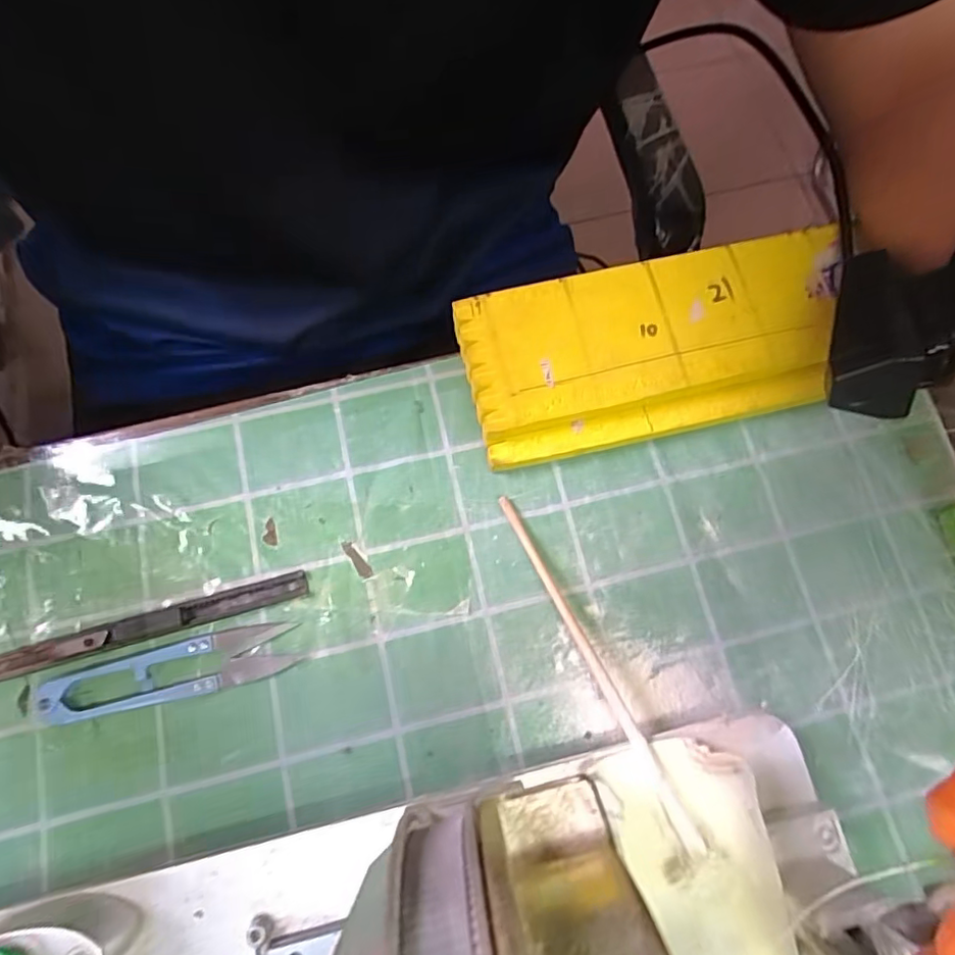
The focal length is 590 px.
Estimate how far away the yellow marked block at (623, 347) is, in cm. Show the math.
Edges: (470, 387), (834, 308)
Actual span ≈ 18.0 cm
Apparent span = √((834 − 470)² + (387 − 308)²) = 372 px
Distance = focal length × actual span ÷ apparent span = 590 × 18.0 ÷ 372 = 28.5 cm
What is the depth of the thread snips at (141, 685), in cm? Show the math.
Edges: (34, 715), (300, 655)
Actual span ≈ 11.4 cm
Apparent span = √((300 − 34)² + (715 − 655)²) = 273 px
Distance = focal length × actual span ÷ apparent span = 590 × 11.4 ÷ 273 = 24.6 cm
